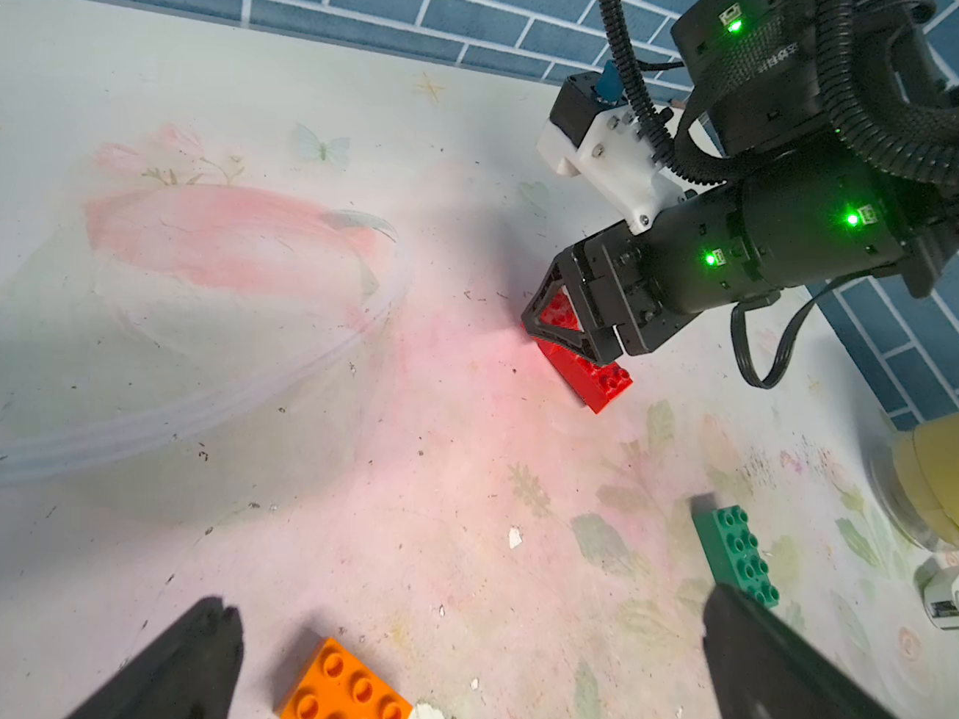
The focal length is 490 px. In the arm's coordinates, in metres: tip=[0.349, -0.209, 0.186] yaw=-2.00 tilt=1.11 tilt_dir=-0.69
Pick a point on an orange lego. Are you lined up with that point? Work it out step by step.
Orange lego: at (346, 691)
Where the gripper would land if lowered straight down: (298, 639)
Error right in the image: about 0.019 m
Error up in the image: about -0.019 m
Image right, in the arm's axes = (cos(yaw), sin(yaw)) = (cos(-2.00), sin(-2.00)) = (-0.416, -0.909)
Image up, in the arm's axes = (-sin(yaw), cos(yaw)) = (0.909, -0.416)
Move = error right * image right + error up * image up = 0.019 * (-0.416, -0.909) + (-0.019) * (0.909, -0.416) = (-0.025, -0.009) m
New position = tip + move = (0.349, -0.209) + (-0.025, -0.009) = (0.324, -0.218) m
Length of the move = sqrt((-0.025)^2 + (-0.009)^2) = 0.027 m
Lined up (within 0.02 m)? 0.027 >= 0.02, so no
